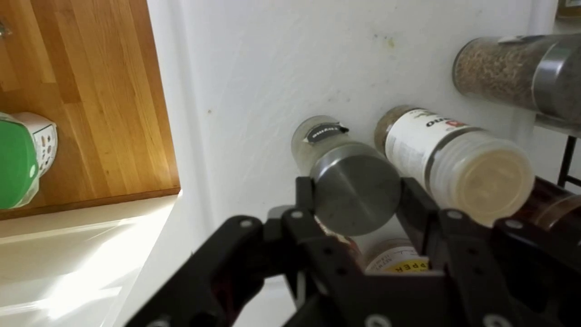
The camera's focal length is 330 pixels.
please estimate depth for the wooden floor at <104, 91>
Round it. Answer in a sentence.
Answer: It's about 112 centimeters away.
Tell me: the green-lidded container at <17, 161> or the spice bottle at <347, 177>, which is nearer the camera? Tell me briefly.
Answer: The spice bottle.
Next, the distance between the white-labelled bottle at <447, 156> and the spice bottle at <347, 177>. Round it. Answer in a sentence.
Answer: It comes to 5 centimeters.
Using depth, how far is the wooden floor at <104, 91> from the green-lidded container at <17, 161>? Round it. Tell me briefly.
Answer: Roughly 32 centimeters in a straight line.
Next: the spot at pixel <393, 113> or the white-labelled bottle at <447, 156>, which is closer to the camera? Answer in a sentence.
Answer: The white-labelled bottle at <447, 156> is closer.
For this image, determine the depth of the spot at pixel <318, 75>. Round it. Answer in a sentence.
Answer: I'd say 23 centimeters.
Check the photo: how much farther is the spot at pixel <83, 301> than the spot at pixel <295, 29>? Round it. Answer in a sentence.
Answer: The spot at pixel <83, 301> sits 53 centimeters further back.
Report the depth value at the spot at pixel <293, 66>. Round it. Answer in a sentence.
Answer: The depth is 23 centimeters.
